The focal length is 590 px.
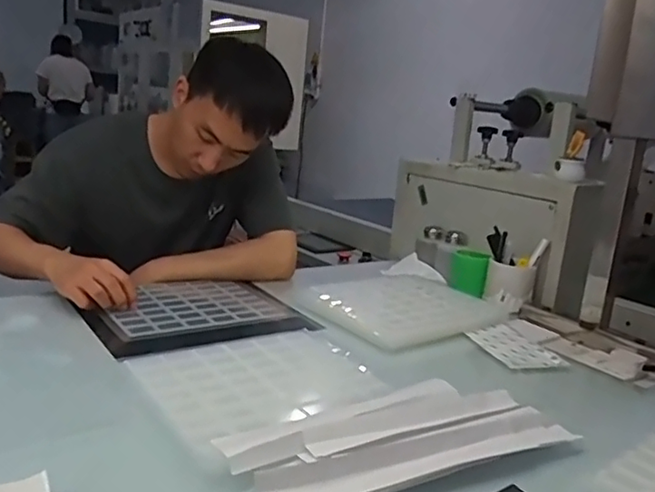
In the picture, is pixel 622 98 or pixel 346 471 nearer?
pixel 346 471

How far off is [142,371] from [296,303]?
38.8 cm

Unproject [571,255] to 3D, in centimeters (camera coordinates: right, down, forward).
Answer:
(47.0, 1.8, 114.1)

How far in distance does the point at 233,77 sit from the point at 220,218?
1.116 ft

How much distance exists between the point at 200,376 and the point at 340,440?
0.205m

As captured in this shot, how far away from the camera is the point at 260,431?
57.9 cm

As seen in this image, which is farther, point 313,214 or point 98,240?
point 313,214

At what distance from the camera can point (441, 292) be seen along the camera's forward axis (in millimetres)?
1118

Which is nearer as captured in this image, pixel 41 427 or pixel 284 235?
pixel 41 427

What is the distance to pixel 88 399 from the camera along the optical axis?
25.21 inches

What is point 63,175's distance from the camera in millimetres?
1148

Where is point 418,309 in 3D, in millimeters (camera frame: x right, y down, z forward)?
(153, 107, 995)

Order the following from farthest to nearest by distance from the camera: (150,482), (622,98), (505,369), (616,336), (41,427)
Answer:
(622,98) → (616,336) → (505,369) → (41,427) → (150,482)

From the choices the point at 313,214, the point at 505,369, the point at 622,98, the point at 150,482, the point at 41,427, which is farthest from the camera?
the point at 313,214

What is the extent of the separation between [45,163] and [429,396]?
2.818ft

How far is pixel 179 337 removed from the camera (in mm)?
863

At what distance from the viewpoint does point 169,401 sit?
0.636 metres

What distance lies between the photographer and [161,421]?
0.599 meters

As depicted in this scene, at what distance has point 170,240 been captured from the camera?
123.7 centimetres

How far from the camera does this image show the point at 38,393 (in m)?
0.665

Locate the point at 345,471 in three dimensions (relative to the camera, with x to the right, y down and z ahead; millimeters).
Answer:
(16, 206, 542)

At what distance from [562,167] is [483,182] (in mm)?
172

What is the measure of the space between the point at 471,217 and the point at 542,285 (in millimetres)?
247
